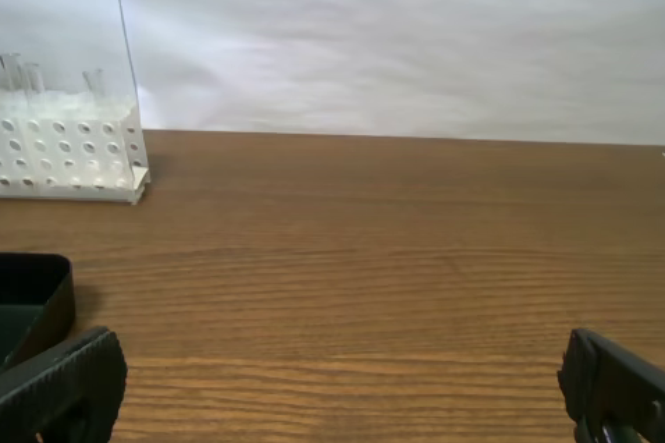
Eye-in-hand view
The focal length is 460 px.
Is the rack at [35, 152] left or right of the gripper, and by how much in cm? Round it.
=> Left: 30 centimeters
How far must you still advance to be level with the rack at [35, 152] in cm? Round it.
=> 29 centimeters
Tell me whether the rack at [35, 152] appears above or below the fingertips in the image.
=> Above
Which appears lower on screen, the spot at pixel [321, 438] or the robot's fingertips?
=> The spot at pixel [321, 438]
